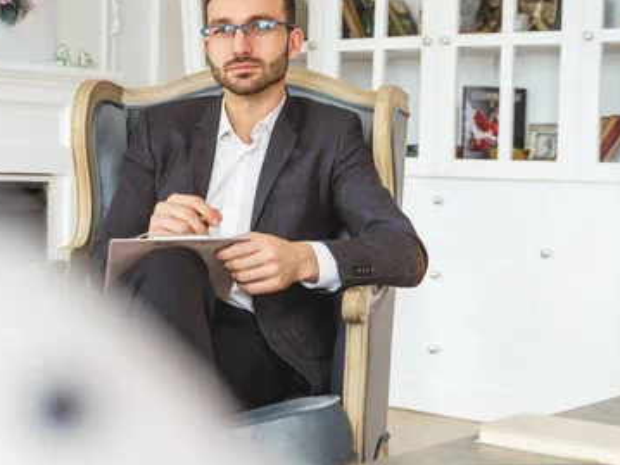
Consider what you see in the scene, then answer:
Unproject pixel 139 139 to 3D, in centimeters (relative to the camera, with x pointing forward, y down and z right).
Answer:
(206, -16, -30)

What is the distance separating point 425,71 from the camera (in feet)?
12.4

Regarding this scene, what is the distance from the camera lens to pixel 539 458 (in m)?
1.29

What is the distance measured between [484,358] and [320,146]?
188cm

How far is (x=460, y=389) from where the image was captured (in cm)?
374

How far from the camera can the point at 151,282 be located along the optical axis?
1.60m

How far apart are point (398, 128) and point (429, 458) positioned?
951 mm

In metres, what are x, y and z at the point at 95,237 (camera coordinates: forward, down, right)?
(1.99, 0.01, -0.37)

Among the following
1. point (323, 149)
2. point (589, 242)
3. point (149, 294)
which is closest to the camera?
point (149, 294)

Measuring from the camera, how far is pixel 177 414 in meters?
0.50

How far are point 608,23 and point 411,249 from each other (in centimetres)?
197

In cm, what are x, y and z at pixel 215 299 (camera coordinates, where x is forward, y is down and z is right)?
(177, 10, -14)

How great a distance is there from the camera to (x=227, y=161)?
205 centimetres

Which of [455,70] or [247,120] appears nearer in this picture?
[247,120]

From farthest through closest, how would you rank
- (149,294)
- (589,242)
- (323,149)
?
(589,242) > (323,149) > (149,294)

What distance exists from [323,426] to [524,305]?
84.3 inches

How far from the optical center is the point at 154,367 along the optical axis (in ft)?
1.77

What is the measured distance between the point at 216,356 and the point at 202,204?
23 cm

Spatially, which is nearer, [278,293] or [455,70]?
[278,293]

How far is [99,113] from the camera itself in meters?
2.13

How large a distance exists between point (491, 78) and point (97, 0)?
132 centimetres

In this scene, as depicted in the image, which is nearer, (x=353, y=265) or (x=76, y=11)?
(x=353, y=265)

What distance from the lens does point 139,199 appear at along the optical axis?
199 cm
